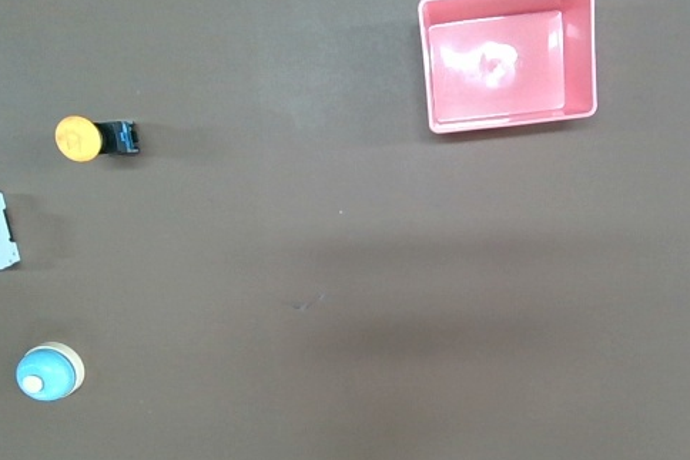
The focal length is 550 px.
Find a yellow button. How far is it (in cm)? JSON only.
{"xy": [79, 140], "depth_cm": 47.9}
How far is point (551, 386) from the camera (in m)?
0.613
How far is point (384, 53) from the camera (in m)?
0.527
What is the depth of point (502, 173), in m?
0.554
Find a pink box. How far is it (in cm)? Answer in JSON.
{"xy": [511, 50], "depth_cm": 52.1}
